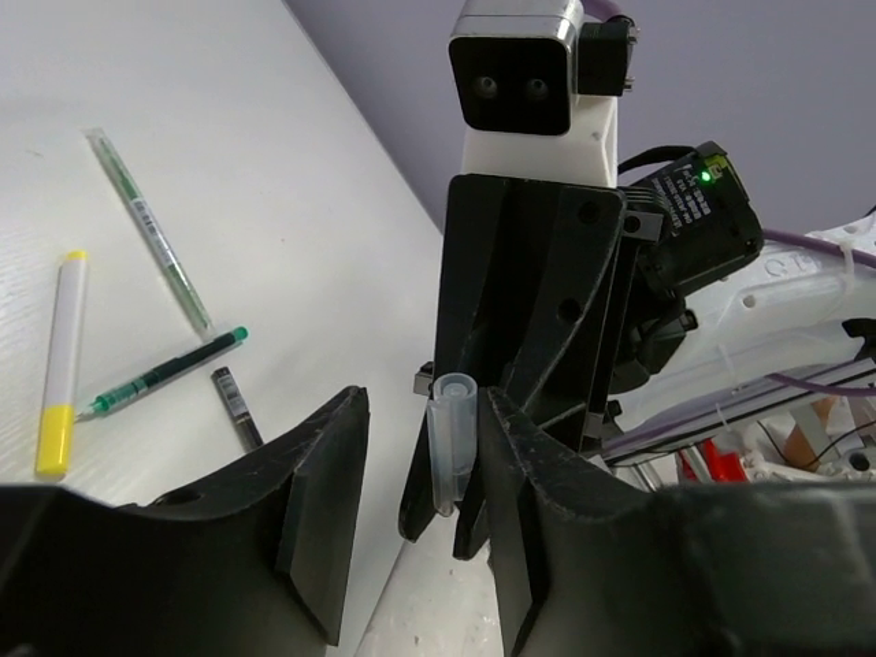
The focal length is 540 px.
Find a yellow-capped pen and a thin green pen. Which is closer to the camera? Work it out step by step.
Yellow-capped pen: pixel (59, 416), depth: about 25.0 cm
Thin green pen: pixel (181, 284), depth: about 34.1 cm
Depths: 25.0 < 34.1
Closer to the camera: yellow-capped pen
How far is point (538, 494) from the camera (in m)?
0.071
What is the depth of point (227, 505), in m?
0.067
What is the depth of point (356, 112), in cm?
67.1
